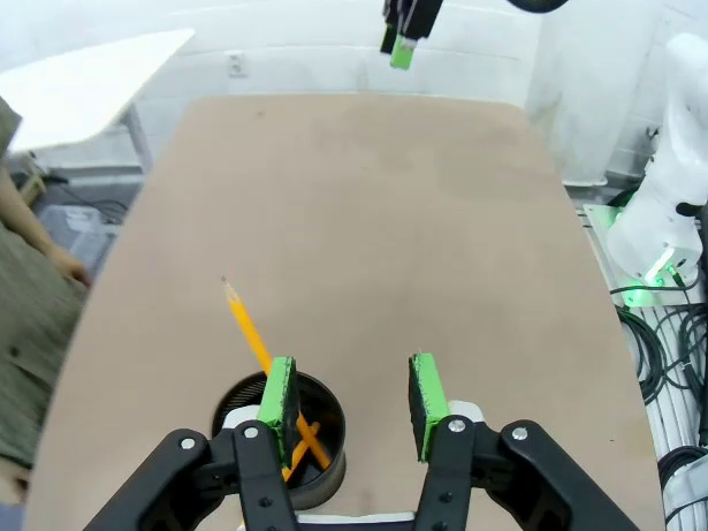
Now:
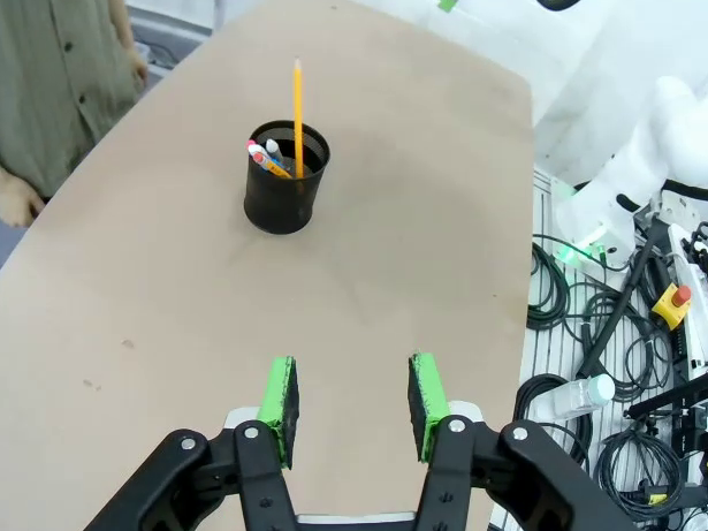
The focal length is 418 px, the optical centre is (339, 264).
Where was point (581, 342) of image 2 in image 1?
[690, 388]
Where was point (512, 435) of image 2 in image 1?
on the gripper
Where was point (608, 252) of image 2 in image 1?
[679, 268]
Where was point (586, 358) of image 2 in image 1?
[702, 405]
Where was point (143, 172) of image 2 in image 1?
[106, 466]
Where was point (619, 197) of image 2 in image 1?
[680, 207]
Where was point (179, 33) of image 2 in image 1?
[123, 181]
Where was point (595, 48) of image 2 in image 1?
[547, 27]
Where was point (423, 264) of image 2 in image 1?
hidden
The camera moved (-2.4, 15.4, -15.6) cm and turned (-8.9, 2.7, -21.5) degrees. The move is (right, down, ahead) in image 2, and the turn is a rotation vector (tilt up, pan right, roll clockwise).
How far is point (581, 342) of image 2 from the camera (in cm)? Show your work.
Same point in image 1: (690, 388)
Lens distortion: too large to triangulate
Depth ≈ 67.4 cm
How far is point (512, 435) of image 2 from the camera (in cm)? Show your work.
Same point in image 1: it moves with the camera, so can't triangulate
Depth ≈ 9.4 cm
